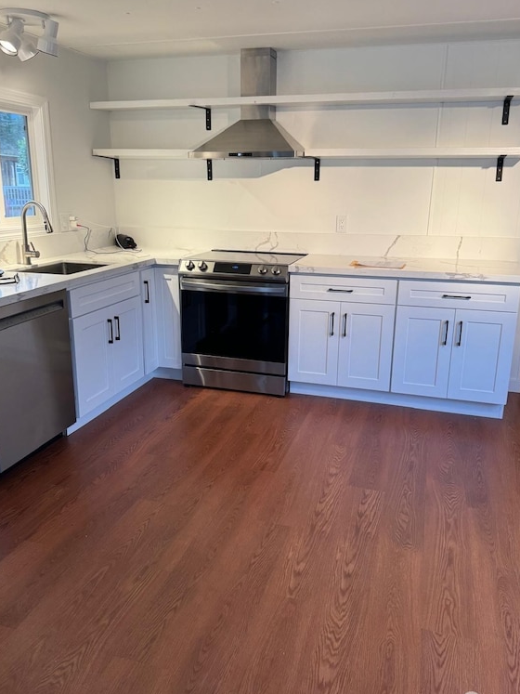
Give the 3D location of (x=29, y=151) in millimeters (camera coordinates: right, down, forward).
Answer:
(-1529, -1293, 3481)

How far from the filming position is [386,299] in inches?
131

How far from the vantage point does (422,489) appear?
2582 mm

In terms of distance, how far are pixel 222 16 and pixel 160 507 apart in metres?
2.61

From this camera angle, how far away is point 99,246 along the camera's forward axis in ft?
13.7

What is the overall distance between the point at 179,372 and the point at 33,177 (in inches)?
65.7

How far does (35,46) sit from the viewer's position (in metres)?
3.19

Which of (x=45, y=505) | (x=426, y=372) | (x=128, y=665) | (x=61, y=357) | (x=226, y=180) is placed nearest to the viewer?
(x=128, y=665)

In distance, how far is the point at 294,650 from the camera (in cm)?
169

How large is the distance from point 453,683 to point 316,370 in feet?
7.21

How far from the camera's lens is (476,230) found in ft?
11.9

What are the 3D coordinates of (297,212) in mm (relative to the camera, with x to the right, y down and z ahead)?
(281, -1006, 3929)

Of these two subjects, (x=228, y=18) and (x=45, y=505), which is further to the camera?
(x=228, y=18)

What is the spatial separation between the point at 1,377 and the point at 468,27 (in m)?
3.18

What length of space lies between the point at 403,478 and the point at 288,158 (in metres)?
2.36

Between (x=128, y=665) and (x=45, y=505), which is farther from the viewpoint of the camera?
(x=45, y=505)

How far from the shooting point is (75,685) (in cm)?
156

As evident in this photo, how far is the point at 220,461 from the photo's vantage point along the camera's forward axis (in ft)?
9.29

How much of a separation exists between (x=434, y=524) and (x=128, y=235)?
10.6 ft

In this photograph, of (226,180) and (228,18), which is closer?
(228,18)

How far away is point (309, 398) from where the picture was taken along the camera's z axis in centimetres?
369

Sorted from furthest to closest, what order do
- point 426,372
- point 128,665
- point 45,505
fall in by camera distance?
point 426,372, point 45,505, point 128,665

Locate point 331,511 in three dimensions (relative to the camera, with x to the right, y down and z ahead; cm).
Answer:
(32, 73, 240)
